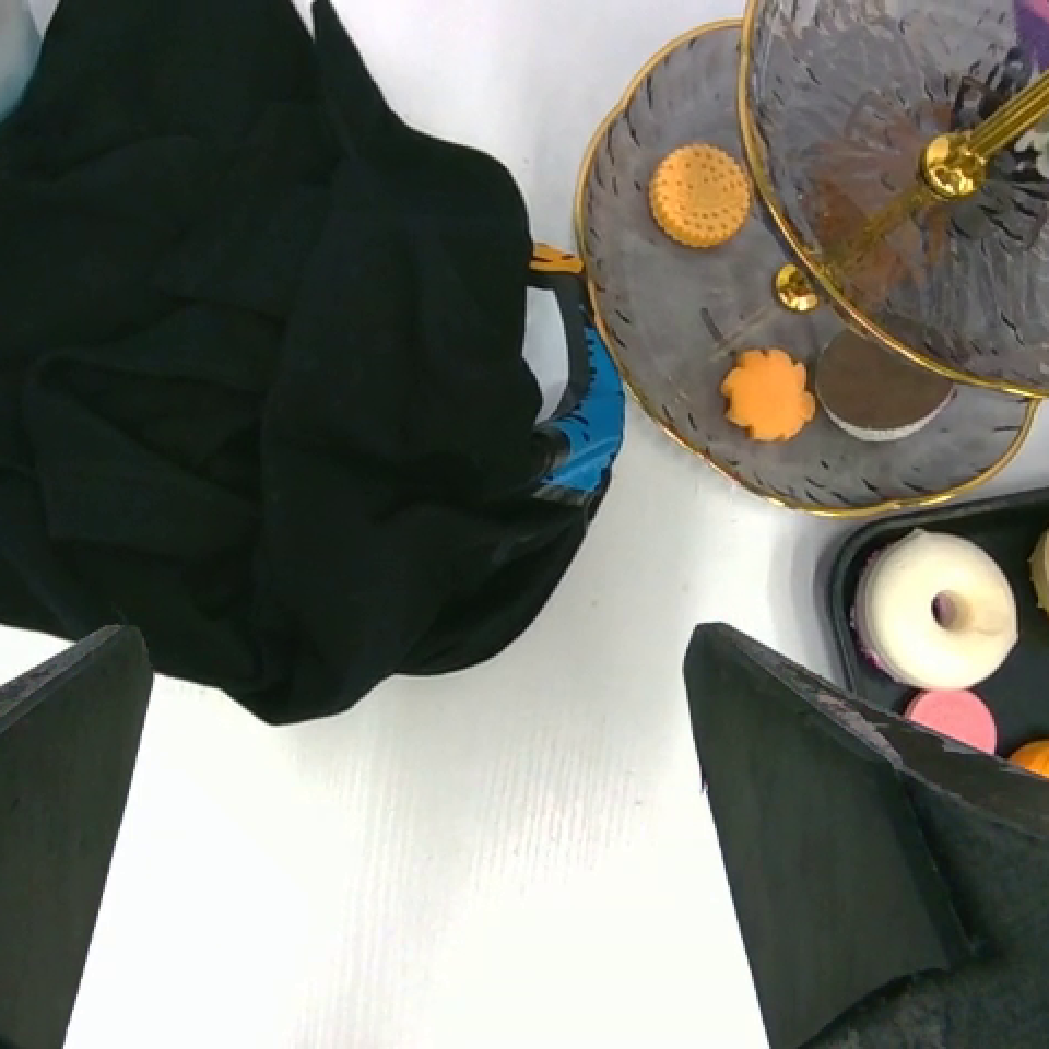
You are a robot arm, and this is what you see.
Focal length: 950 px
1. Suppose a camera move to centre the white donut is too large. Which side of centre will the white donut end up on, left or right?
left
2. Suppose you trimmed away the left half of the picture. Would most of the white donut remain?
yes
